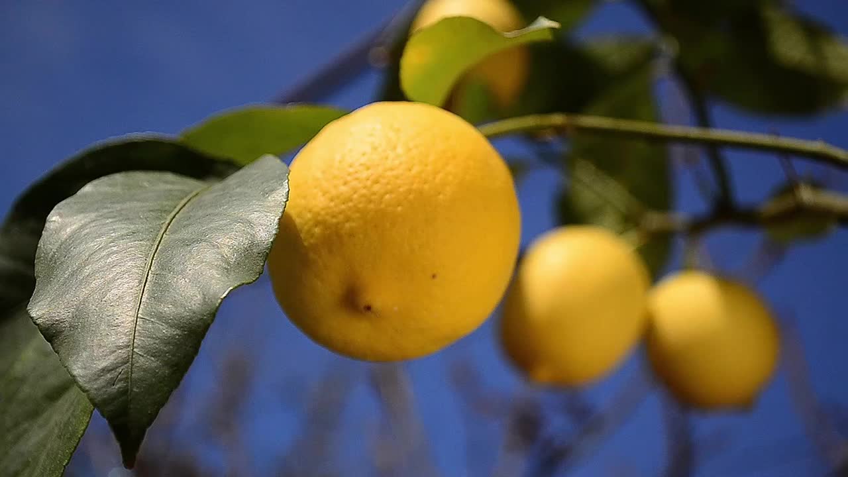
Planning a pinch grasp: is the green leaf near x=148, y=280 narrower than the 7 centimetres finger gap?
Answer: Yes.
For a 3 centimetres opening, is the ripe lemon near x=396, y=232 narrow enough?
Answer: No.
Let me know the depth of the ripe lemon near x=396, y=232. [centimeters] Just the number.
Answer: 27.1
